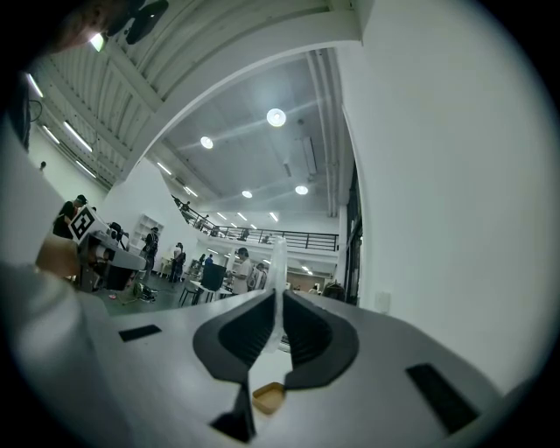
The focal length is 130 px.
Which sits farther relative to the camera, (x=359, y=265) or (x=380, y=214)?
(x=359, y=265)

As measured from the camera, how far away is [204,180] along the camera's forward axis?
24.237ft

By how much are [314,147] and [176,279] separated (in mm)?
7280

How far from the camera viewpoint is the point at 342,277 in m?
3.94

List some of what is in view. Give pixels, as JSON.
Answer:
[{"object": "tray", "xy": [269, 398]}]

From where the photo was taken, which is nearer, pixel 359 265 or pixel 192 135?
pixel 359 265

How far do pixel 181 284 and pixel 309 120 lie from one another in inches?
290.29

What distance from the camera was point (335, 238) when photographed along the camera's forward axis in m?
5.70

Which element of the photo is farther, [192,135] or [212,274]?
[192,135]

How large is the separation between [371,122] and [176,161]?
943.5 centimetres

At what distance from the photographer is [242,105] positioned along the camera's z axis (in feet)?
10.99

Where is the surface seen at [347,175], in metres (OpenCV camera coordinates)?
(2.069, -1.536, 3.724)

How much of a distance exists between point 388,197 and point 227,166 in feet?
22.52

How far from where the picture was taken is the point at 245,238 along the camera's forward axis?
7.37 m

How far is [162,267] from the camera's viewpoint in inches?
151.81

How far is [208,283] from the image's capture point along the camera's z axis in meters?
2.11

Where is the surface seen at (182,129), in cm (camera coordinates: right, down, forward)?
(-447.9, -428.8, 435.5)

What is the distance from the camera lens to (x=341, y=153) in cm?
319.8
